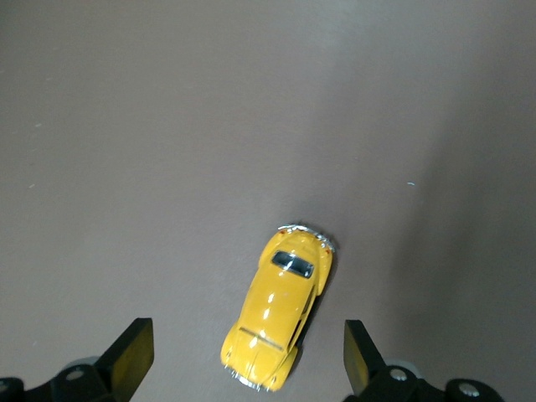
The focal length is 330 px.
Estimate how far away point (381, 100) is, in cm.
22.2
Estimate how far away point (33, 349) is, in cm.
26.2
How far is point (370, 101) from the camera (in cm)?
22.4
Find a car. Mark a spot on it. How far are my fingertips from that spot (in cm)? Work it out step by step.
Where the fingertips would meet: at (250, 327), depth ≈ 16.4 cm
Car: at (260, 349), depth ≈ 19.3 cm
Ahead = object depth − fingertip depth = 19.3 − 16.4 = 2.9 cm
Right of the fingertips ≈ 0.4 cm
Down from the fingertips ≈ 2.4 cm
Distance = √(ahead² + right² + down²) = √(2.9² + 0.4² + 2.4²) = 3.8 cm
